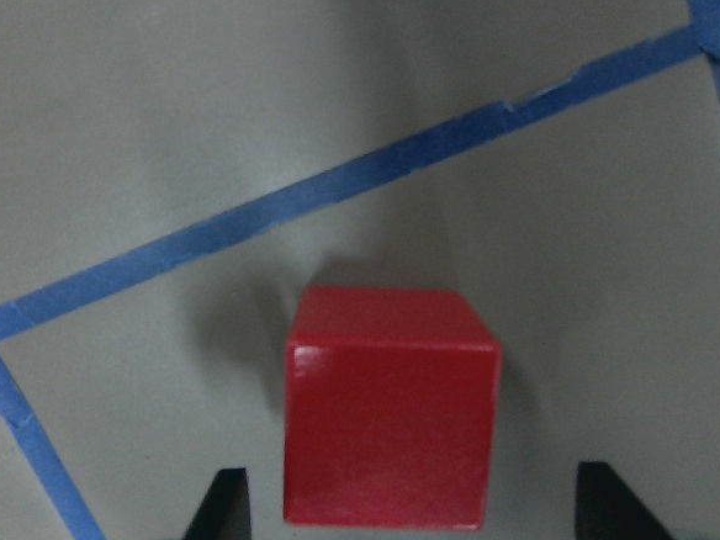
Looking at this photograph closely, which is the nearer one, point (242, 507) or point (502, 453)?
point (242, 507)

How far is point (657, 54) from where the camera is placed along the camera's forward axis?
0.493 ft

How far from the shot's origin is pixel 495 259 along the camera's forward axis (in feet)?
0.523

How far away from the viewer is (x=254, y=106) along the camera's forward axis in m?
0.152

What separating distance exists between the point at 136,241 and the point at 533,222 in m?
0.110

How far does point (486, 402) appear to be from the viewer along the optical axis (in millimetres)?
121

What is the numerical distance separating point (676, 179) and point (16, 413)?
199 millimetres

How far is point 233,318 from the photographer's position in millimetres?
162

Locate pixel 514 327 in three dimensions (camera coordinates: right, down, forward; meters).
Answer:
(0.044, 0.016, 0.163)

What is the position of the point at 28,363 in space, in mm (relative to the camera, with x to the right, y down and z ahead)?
(-95, 27, 165)

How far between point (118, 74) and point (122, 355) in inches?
3.04

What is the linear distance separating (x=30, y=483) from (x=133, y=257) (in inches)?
3.07

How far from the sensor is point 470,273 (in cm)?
16.0

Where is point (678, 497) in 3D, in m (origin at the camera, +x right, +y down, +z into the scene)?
(0.097, 0.069, 0.172)

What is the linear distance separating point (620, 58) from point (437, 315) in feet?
0.275

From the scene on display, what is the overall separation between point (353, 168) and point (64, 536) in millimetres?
142

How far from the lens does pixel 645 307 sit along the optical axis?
16.2cm

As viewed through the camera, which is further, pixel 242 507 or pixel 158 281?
pixel 158 281

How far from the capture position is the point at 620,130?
0.153 m

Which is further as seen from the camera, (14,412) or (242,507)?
(14,412)

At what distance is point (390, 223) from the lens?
158 mm
